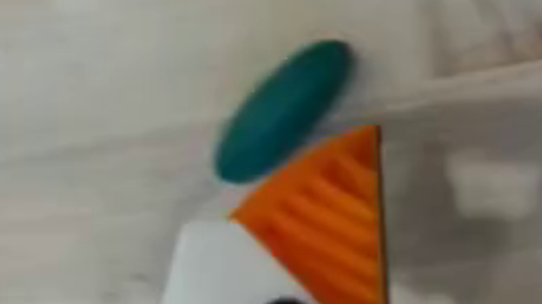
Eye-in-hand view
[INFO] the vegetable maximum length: 9.0 cm.
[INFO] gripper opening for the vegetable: 3.6 cm.
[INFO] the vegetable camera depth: 36.3 cm.
